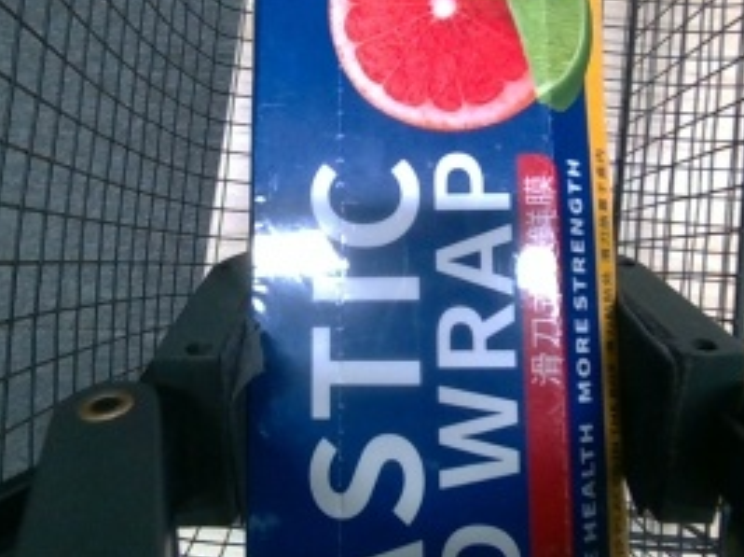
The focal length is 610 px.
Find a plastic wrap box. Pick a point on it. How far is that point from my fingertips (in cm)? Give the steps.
Where the fingertips would meet: at (416, 289), depth ≈ 11.2 cm
Plastic wrap box: at (418, 267), depth ≈ 6.7 cm
Ahead = object depth − fingertip depth = 6.7 − 11.2 = -4.5 cm
Right of the fingertips ≈ -0.4 cm
Down from the fingertips ≈ -0.5 cm
Straight-line distance = √(ahead² + right² + down²) = √((-4.5)² + (-0.4)² + (-0.5)²) = 4.5 cm
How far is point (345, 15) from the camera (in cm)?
7.1
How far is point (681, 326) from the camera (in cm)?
6.7
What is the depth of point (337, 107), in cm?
7.0
